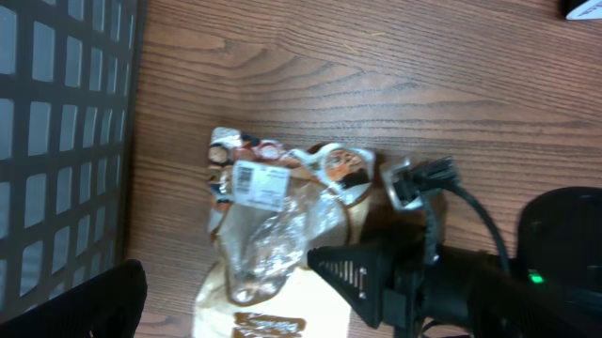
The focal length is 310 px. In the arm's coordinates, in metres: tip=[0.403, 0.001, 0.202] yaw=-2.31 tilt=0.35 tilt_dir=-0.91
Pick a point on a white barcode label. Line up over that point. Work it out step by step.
White barcode label: at (260, 179)
Where the gripper would land: (289, 184)
Error right in the picture ~ -0.027 m
Error up in the picture ~ 0.004 m
Picture right, in the arm's axes = (cos(yaw), sin(yaw)) = (cos(-2.31), sin(-2.31)) = (-0.674, -0.739)
Picture up, in the arm's axes = (-sin(yaw), cos(yaw)) = (0.739, -0.674)
Move = error right * picture right + error up * picture up = -0.027 * (-0.674, -0.739) + 0.004 * (0.739, -0.674) = (0.021, 0.017) m
Target = tip + move = (0.403, 0.001) + (0.021, 0.017) = (0.424, 0.018) m
Distance to move = sqrt(0.021**2 + 0.017**2) = 0.027 m
Already lined up (within 0.02 m)? 0.027 >= 0.02, so no
